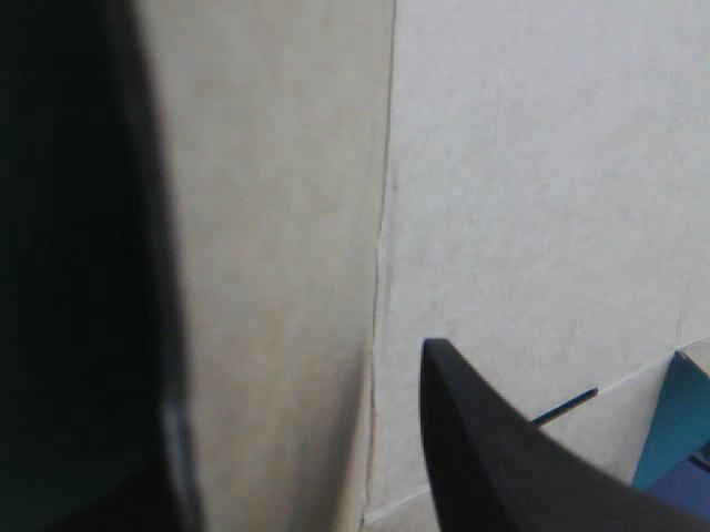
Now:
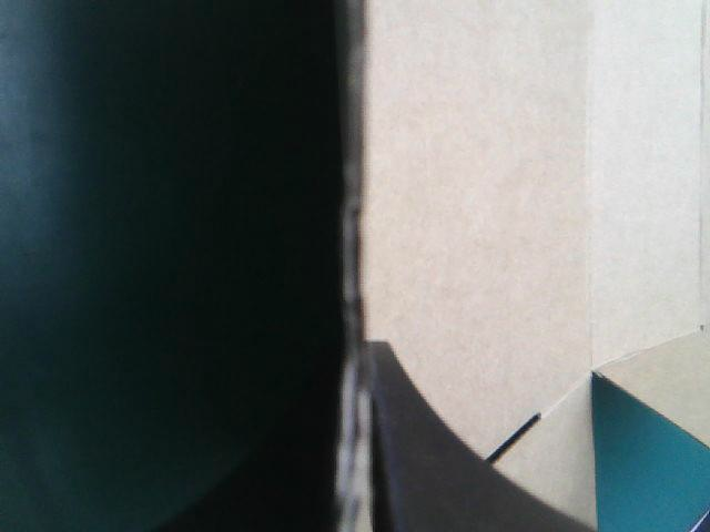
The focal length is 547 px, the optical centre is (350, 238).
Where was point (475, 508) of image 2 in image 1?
on the gripper
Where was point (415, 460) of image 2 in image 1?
on the gripper
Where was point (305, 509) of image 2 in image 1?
on the gripper
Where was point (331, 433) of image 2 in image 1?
on the gripper
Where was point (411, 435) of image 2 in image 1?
on the gripper
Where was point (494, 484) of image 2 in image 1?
on the gripper
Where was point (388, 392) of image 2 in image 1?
on the gripper
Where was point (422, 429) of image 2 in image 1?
on the gripper
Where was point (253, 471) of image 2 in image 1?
on the gripper
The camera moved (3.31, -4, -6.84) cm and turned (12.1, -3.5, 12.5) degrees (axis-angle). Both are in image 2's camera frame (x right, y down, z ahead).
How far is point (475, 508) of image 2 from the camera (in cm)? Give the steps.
Same point in image 1: it moves with the camera, so can't triangulate
Depth ≈ 6.1 cm
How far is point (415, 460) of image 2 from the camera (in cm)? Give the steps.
Same point in image 1: it moves with the camera, so can't triangulate
Depth ≈ 7.3 cm
